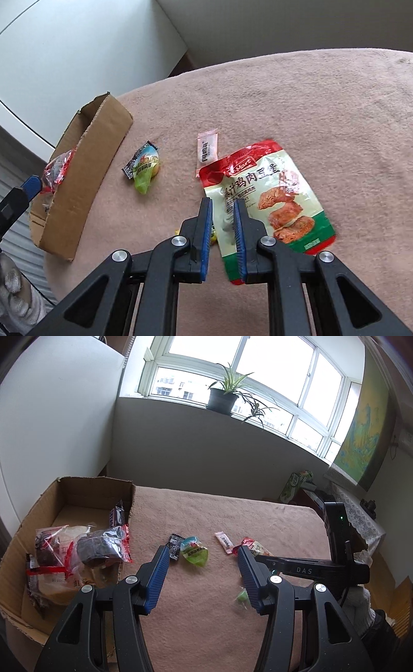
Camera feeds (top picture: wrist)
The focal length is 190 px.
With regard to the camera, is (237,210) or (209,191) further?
(209,191)

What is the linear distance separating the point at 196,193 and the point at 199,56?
2.444ft

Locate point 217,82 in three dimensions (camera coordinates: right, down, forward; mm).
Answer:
(13, -109, 229)

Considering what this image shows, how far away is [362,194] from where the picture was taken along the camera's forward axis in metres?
0.097

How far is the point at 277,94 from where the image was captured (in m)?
0.173

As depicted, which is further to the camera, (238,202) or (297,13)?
(297,13)

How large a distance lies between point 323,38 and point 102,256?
0.793 m

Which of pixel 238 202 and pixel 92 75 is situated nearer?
pixel 238 202

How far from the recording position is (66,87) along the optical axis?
0.348 meters

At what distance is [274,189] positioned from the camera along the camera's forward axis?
0.127 metres

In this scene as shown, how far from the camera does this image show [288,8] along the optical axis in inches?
16.09

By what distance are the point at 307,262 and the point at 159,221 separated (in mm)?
135

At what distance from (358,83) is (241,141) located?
0.439ft

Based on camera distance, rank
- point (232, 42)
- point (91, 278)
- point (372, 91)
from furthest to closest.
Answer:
point (232, 42), point (372, 91), point (91, 278)

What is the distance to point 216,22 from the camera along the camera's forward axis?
1.797 ft

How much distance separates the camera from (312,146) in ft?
0.434

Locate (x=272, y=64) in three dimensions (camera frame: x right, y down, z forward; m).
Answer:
(0.078, -0.125, 0.198)

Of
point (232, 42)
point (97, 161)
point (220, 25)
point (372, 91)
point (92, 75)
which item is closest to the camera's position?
point (372, 91)

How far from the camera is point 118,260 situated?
67 millimetres

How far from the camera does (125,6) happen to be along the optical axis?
1.363ft

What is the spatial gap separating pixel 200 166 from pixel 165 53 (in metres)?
0.614

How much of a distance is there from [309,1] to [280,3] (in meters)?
0.098

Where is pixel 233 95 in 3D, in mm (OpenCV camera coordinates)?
(30, -82, 204)
